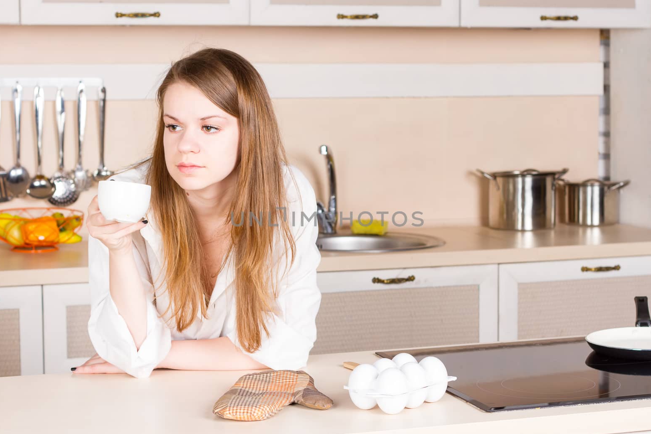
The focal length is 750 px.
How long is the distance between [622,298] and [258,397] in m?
1.80

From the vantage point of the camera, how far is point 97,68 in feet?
8.66

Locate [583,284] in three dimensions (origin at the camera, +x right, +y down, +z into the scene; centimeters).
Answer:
(84, 22, 246)

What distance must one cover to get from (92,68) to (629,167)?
6.77ft

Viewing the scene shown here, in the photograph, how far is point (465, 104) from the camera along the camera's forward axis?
2976 mm

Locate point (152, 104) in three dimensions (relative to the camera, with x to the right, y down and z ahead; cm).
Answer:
(-62, -40, 269)

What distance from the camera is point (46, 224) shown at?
231cm

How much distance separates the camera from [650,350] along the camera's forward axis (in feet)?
4.05

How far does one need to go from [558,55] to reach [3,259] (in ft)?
7.24

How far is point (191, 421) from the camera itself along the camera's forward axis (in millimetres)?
1006

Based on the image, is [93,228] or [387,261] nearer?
[93,228]

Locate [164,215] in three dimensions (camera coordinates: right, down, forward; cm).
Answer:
(-31, 0, 146)

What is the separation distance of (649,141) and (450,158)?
2.44 feet

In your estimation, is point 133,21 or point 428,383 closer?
point 428,383

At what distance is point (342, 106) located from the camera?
286cm

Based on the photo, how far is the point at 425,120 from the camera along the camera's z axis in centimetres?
295

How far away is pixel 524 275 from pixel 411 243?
0.45 metres

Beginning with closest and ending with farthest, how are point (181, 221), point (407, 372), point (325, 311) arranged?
point (407, 372) → point (181, 221) → point (325, 311)

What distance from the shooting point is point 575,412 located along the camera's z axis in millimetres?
1008

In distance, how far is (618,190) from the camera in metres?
3.00

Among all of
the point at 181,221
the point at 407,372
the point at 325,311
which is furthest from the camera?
the point at 325,311

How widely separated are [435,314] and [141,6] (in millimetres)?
1334
